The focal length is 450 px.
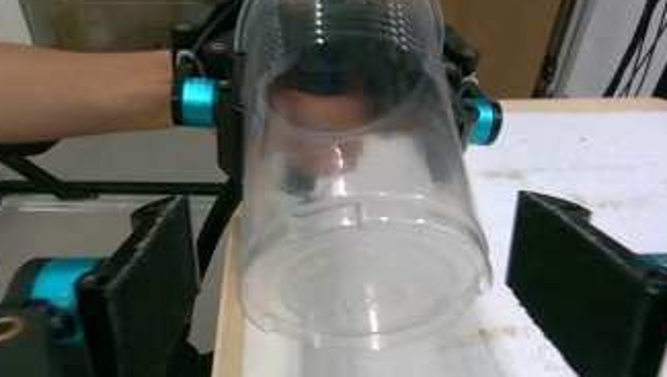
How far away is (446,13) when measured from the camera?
178.2cm

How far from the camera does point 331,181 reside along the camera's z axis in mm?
83

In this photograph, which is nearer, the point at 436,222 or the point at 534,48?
the point at 436,222

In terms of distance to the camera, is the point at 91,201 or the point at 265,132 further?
the point at 91,201

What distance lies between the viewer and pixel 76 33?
1.933 m

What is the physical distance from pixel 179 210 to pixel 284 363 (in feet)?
0.565

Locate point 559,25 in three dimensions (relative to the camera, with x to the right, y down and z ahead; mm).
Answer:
(893, -648, 1843)

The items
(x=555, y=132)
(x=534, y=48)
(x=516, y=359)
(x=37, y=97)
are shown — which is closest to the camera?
(x=516, y=359)

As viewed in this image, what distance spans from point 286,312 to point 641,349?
0.061m

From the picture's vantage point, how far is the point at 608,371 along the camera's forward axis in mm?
75

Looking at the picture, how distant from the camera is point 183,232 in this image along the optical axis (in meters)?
0.095

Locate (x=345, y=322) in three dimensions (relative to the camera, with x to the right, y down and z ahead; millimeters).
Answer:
(3, 30, 97)

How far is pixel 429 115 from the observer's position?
0.099 m

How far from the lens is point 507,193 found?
39.7 cm

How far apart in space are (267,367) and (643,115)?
1.804 ft

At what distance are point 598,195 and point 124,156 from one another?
1431mm

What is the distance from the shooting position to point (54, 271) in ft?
0.245

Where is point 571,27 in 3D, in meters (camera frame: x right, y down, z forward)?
(0.931, -0.632, 1.823)

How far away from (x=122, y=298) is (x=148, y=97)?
0.237m

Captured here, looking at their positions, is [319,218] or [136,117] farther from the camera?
[136,117]

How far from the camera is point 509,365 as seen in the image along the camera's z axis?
0.246 m

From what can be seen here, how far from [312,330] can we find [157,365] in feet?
0.112

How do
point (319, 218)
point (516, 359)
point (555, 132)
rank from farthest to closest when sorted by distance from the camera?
point (555, 132), point (516, 359), point (319, 218)
